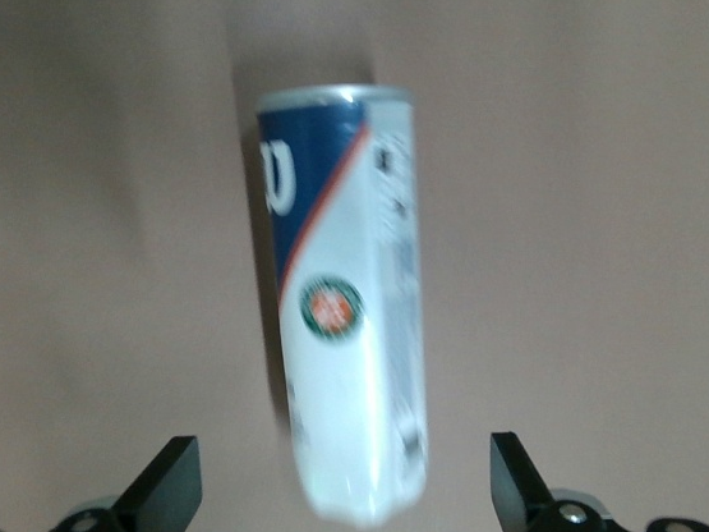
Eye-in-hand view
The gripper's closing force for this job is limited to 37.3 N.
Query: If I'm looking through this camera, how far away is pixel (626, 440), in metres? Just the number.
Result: 0.349
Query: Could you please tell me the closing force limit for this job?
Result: 37.3 N
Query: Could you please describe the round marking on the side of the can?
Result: It is a round emblem with a dark green ring around an orange-red centre with pale marks.
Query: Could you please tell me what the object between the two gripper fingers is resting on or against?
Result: A plain beige surface
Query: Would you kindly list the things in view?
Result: A can, two black gripper fingers and a plain surface
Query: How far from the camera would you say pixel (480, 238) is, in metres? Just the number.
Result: 0.293
